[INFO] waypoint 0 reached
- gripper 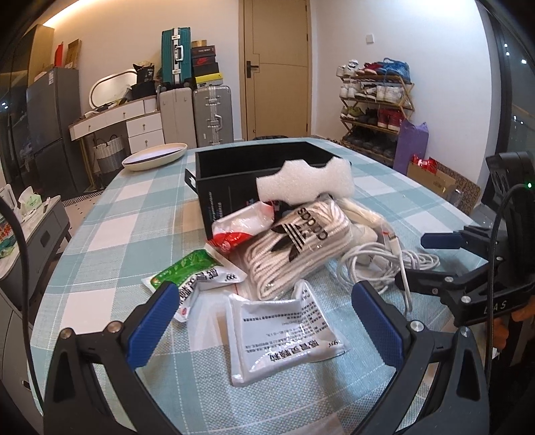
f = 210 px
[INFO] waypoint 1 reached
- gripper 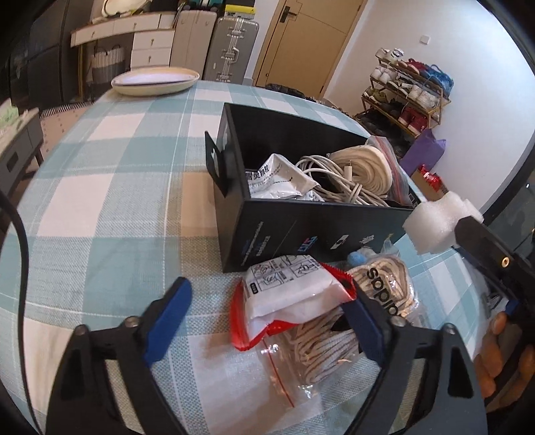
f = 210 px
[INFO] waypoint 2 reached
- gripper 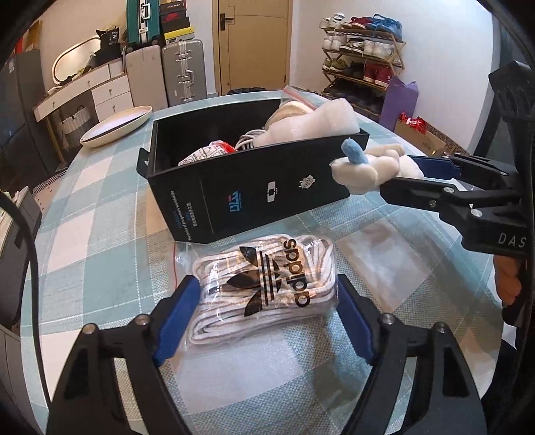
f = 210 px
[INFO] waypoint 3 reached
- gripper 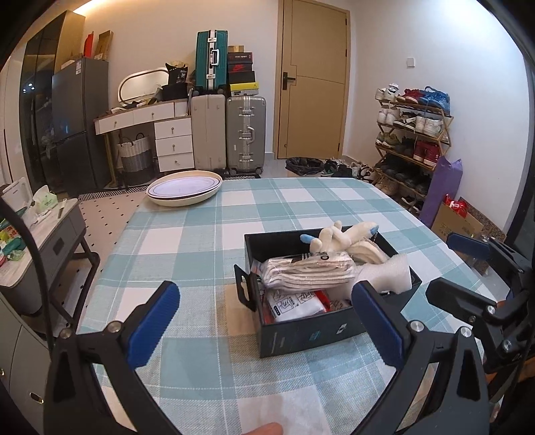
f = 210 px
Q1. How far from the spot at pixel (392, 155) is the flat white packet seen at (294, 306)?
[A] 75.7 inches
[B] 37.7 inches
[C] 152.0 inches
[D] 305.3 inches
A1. [A] 75.7 inches

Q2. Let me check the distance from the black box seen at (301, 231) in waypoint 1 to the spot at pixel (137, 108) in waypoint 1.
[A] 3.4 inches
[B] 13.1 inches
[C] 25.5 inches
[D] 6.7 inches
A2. [B] 13.1 inches

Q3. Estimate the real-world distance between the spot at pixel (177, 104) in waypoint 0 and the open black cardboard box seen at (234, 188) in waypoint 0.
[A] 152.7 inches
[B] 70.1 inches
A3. [B] 70.1 inches

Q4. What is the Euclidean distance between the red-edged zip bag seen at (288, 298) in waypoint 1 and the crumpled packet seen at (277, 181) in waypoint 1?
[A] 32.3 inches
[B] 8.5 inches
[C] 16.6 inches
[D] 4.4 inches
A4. [D] 4.4 inches

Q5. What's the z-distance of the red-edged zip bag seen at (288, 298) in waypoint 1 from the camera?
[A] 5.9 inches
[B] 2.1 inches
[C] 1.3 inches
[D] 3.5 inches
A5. [D] 3.5 inches

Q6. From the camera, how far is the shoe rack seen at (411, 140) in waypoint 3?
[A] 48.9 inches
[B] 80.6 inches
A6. [A] 48.9 inches

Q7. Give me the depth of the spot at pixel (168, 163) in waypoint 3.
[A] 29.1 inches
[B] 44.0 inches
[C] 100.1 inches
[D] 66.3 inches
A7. [D] 66.3 inches

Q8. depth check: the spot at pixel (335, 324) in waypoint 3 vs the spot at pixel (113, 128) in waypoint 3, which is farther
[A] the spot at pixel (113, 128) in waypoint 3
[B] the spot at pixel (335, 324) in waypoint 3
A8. [A] the spot at pixel (113, 128) in waypoint 3

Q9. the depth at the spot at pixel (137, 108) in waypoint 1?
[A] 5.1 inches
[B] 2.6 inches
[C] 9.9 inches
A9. [C] 9.9 inches

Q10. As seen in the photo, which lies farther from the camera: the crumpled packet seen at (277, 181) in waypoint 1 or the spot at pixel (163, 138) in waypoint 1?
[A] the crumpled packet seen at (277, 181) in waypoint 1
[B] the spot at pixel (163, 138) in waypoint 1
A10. [B] the spot at pixel (163, 138) in waypoint 1

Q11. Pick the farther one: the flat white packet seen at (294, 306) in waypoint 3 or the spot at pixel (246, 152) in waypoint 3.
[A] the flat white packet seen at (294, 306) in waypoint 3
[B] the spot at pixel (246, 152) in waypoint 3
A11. [B] the spot at pixel (246, 152) in waypoint 3

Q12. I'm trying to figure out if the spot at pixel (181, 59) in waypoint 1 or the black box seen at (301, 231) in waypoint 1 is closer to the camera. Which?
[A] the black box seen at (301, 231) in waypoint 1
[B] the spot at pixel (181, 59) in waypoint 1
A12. [A] the black box seen at (301, 231) in waypoint 1

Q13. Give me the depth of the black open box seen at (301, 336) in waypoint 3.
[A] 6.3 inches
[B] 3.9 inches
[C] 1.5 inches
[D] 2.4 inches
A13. [A] 6.3 inches

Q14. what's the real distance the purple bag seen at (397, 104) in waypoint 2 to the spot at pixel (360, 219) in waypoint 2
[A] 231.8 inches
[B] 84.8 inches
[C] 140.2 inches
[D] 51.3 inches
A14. [D] 51.3 inches

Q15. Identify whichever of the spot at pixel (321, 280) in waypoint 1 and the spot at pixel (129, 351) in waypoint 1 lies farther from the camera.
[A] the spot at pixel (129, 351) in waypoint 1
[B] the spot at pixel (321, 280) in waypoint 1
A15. [B] the spot at pixel (321, 280) in waypoint 1

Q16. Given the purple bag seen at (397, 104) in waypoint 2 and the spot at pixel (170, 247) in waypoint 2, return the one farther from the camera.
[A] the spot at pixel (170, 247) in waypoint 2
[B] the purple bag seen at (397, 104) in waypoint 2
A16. [B] the purple bag seen at (397, 104) in waypoint 2

